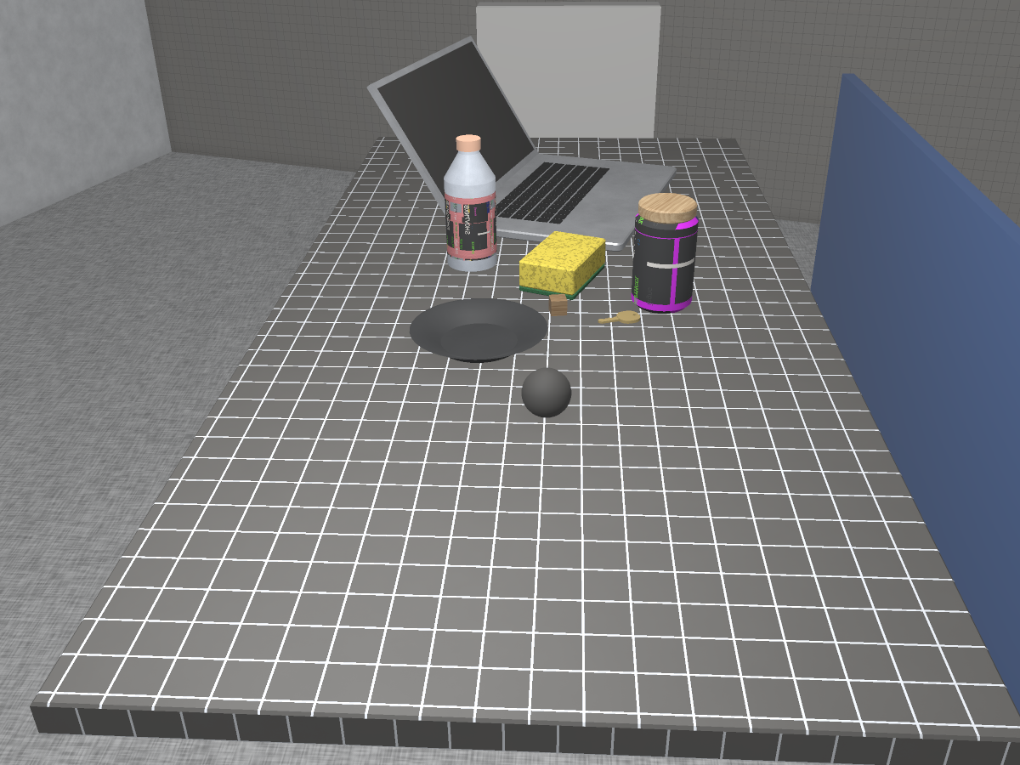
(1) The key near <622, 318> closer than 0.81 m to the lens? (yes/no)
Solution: No
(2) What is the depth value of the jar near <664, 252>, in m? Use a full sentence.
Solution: As far as I can tell, the jar near <664, 252> is 1.13 m from the camera.
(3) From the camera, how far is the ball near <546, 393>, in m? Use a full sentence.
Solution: As far as I can tell, the ball near <546, 393> is 0.94 m from the camera.
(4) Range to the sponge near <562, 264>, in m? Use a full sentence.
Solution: In camera coordinates, the sponge near <562, 264> has a depth of 1.20 m.
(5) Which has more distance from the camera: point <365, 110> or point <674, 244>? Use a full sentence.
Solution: Looking at point <674, 244> and point <365, 110>, the one further back is point <365, 110>.
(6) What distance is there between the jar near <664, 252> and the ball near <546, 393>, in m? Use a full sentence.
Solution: distance from the jar near <664, 252> to the ball near <546, 393> is roughly 0.28 m
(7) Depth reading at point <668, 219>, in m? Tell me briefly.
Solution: The z-distance from the camera to point <668, 219> is 1.11 m.
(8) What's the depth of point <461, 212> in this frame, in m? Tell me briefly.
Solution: The camera is separated from point <461, 212> by 1.25 m.
